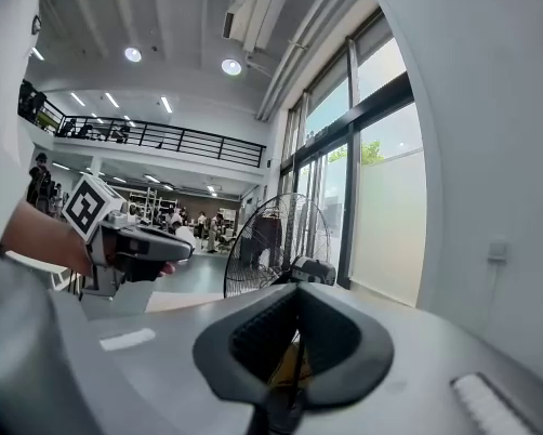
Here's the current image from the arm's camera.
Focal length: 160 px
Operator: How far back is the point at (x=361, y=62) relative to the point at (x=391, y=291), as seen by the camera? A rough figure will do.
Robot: 8 in
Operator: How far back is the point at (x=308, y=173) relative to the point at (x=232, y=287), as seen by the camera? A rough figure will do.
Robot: 72 in
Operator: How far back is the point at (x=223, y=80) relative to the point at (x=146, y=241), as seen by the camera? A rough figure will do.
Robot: 110 in
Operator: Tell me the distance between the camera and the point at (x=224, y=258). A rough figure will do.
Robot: 139 in
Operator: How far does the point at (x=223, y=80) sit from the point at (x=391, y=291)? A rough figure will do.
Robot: 183 in
